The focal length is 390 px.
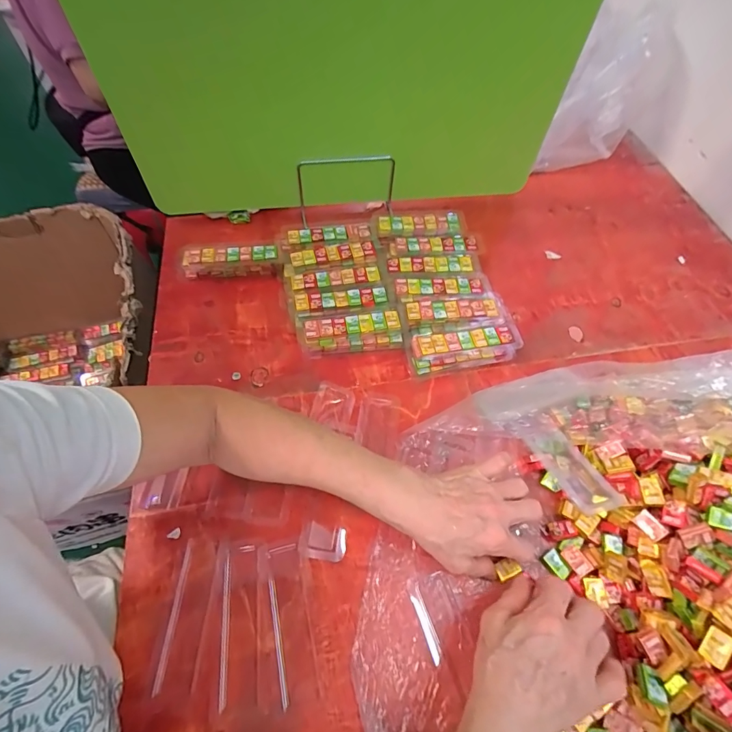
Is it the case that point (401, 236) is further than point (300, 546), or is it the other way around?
point (401, 236)

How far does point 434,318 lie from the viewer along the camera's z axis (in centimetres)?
51.5

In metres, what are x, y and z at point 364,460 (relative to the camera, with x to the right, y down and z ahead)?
(-0.002, 0.087, 0.363)

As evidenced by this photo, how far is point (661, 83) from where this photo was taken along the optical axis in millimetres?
737

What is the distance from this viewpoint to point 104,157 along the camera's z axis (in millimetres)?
1037

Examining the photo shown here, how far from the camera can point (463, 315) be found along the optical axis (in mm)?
516

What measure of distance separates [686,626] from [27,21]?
141.3 centimetres

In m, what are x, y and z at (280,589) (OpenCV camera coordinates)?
(-0.081, 0.212, 0.373)

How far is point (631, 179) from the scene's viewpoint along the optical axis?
0.741 m

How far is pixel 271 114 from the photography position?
1.440 feet

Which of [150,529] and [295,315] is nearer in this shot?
[150,529]

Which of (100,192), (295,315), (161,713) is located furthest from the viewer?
(100,192)

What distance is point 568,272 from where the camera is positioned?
604 mm

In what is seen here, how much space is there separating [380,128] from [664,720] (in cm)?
71.7

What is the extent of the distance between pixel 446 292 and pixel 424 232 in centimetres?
11.5

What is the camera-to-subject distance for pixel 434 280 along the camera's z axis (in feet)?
1.783

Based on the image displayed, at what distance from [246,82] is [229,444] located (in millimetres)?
321

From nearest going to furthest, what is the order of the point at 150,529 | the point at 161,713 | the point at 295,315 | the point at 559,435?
1. the point at 161,713
2. the point at 150,529
3. the point at 559,435
4. the point at 295,315

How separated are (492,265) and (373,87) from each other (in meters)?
0.302

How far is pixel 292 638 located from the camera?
1.164 ft

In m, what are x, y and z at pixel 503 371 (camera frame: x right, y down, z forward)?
(0.179, 0.008, 0.513)

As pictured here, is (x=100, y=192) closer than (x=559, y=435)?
No

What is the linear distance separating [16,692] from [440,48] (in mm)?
677
